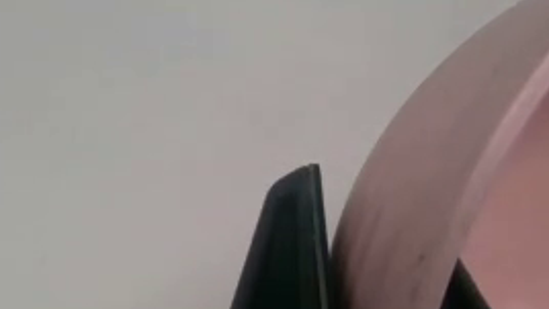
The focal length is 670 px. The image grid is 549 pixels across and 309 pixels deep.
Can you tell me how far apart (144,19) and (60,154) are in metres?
0.145

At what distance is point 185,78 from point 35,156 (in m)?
0.114

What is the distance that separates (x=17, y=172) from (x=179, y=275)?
0.352ft

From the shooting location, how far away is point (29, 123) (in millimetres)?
388

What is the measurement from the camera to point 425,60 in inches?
19.87

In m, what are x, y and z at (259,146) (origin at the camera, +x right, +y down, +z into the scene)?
(-0.009, -0.004, 0.403)

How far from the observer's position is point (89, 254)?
32.7cm

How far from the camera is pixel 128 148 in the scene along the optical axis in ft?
1.265

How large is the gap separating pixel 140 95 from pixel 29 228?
122 mm

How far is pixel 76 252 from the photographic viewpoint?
1.071 feet

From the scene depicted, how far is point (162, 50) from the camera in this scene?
460 mm

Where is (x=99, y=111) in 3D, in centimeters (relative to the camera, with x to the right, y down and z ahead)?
(-10.4, -2.5, 40.5)

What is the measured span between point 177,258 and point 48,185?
0.082 meters

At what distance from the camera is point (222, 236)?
0.348m

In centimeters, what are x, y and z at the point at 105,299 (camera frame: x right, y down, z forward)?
(-7.9, 6.8, 30.9)

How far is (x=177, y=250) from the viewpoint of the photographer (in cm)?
33.7

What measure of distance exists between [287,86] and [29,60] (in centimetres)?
16.4

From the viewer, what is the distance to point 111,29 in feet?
1.529
